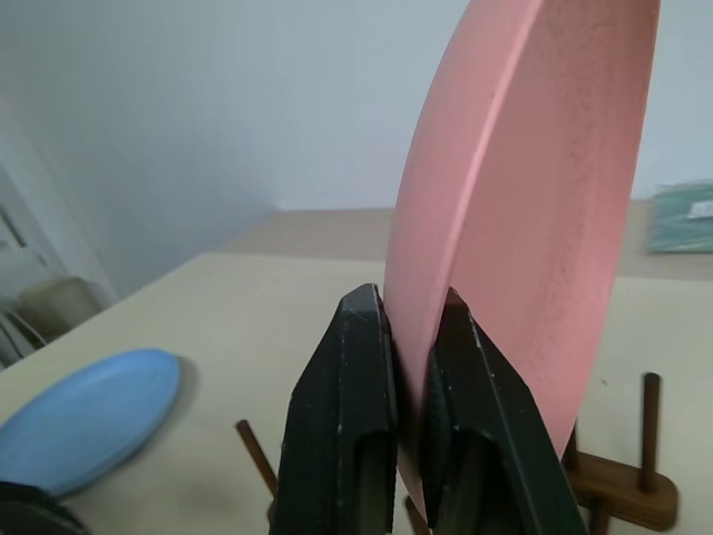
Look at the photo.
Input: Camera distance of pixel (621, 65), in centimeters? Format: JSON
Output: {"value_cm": 15.9}
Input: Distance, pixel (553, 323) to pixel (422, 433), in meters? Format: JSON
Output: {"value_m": 0.145}
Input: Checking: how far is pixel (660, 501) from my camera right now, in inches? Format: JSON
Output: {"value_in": 8.3}
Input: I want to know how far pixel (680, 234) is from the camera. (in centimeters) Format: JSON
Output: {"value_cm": 44.0}
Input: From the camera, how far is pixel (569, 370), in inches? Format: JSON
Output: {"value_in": 7.4}
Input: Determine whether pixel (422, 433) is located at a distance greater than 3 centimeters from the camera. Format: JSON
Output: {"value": true}
